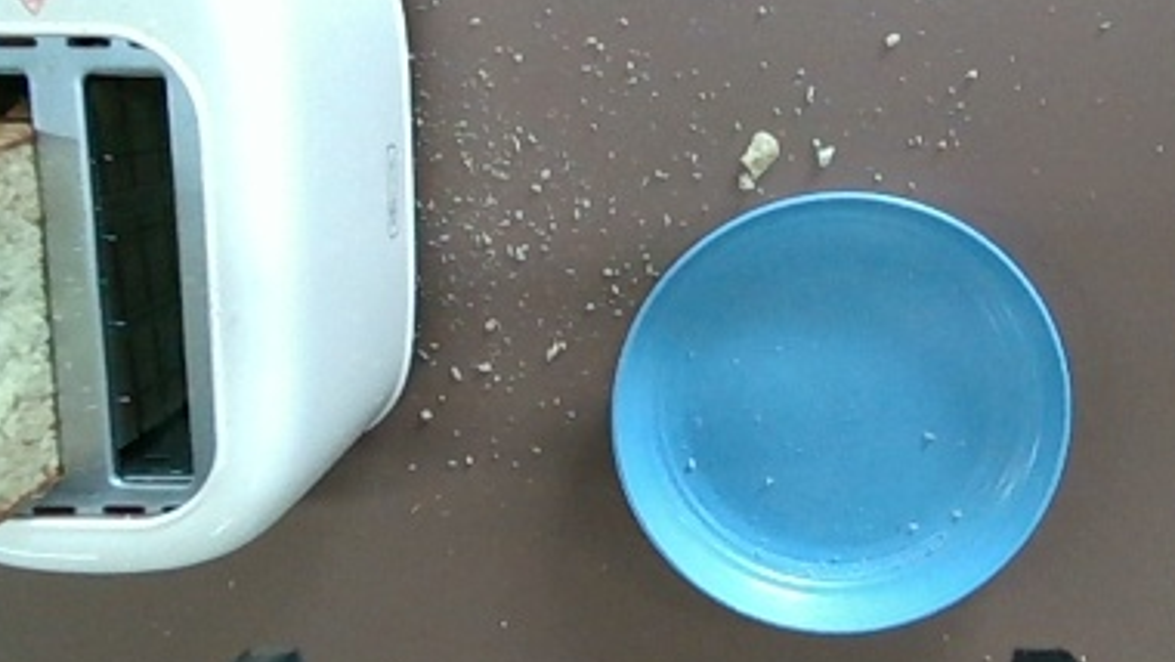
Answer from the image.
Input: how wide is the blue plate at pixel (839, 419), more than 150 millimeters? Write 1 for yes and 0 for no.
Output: 1
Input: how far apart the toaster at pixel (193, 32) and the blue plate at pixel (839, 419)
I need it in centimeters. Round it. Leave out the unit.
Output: 31
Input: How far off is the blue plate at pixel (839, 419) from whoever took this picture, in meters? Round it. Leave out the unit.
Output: 0.54
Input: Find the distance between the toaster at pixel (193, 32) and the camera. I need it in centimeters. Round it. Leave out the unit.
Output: 35
